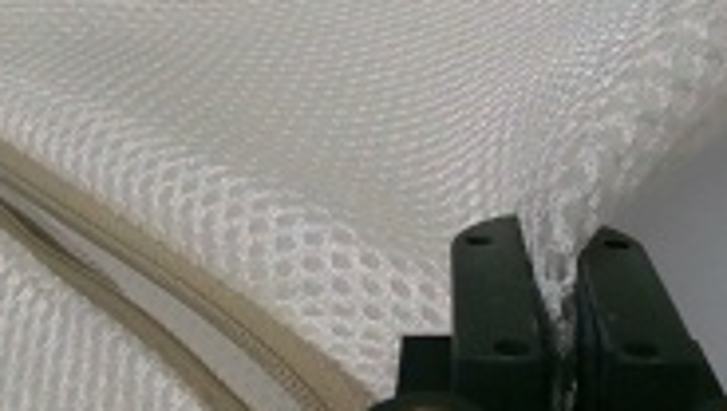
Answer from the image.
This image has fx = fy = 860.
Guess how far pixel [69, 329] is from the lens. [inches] 6.7 inches
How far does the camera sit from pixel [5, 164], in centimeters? 18.8 centimeters
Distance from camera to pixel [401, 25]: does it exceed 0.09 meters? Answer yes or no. Yes
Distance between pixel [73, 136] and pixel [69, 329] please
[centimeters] 3.9 centimeters
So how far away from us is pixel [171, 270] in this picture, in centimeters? 14.3 centimeters
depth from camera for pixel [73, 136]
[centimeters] 18.1 centimeters
